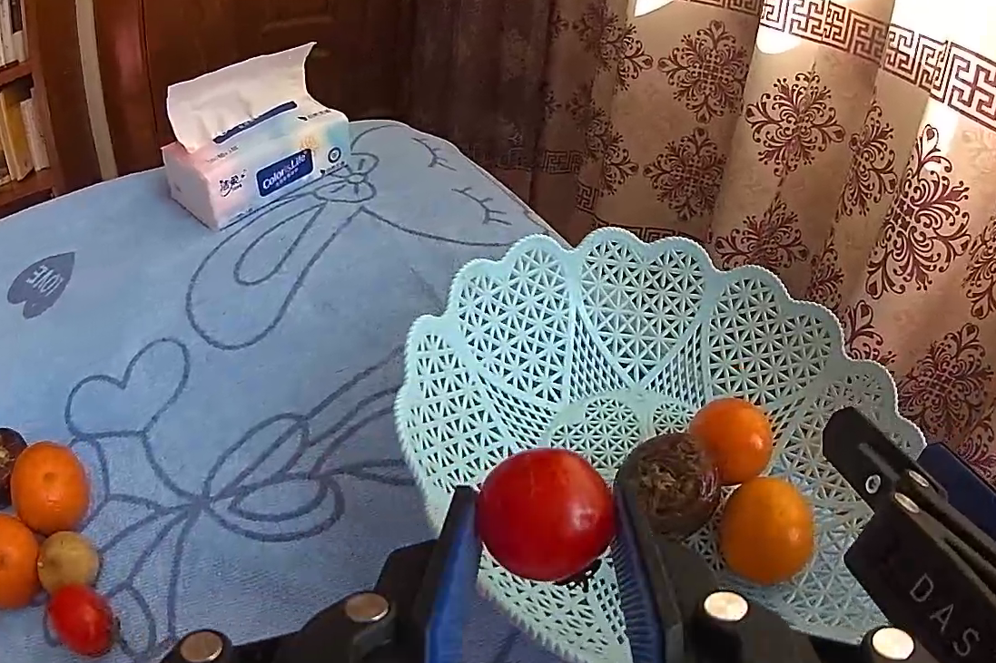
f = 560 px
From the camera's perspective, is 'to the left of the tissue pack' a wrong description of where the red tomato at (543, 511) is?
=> Yes
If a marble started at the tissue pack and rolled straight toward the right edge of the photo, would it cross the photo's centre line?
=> Yes
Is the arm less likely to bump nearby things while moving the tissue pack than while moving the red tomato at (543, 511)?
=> No
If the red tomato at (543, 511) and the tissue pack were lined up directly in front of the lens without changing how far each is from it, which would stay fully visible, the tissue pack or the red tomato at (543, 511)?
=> The red tomato
